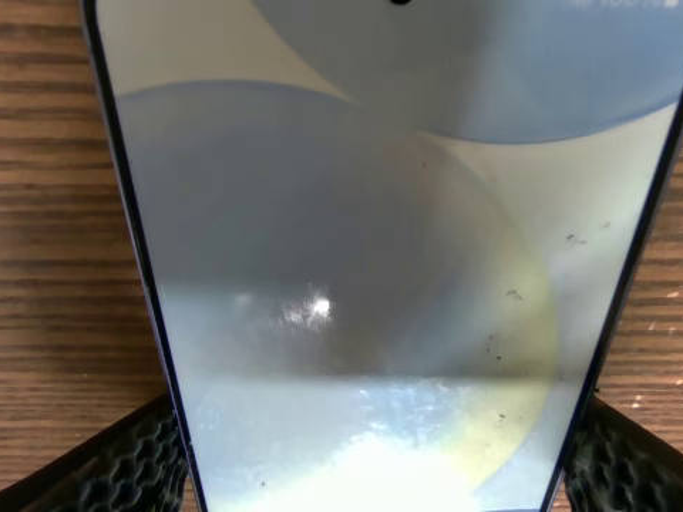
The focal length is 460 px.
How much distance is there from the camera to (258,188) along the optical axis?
6.6cm

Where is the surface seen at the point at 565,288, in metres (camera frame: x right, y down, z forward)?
(0.035, 0.005, 0.070)

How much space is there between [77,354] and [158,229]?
4.0cm

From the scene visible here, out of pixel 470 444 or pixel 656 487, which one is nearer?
pixel 656 487

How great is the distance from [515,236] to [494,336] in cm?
1.8

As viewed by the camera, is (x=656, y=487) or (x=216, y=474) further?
(x=216, y=474)

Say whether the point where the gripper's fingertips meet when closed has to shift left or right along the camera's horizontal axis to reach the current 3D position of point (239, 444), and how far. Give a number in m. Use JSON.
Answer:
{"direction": "left", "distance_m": 0.022}

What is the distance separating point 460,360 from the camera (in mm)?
77

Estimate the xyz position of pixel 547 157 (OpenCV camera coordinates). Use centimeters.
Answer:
(2.8, -1.3, 6.1)

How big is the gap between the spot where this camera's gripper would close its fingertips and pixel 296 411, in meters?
0.017

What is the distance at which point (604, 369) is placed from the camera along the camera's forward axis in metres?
0.088

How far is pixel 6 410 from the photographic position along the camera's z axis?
100mm

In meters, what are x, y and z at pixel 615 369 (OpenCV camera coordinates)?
(0.054, 0.022, 0.088)

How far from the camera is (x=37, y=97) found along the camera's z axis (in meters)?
0.069

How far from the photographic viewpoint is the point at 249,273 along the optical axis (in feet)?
0.236

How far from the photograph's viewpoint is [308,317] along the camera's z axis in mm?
74

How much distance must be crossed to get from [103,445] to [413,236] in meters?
0.057

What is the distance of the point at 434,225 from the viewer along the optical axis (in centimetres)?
6.6

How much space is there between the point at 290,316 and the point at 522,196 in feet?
0.130

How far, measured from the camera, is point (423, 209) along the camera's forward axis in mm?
65

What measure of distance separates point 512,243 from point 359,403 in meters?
0.039

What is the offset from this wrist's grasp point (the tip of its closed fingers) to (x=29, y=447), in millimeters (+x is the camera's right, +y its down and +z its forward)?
(-73, 9, 11)

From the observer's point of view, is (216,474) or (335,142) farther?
(216,474)

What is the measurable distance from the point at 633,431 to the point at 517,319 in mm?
29
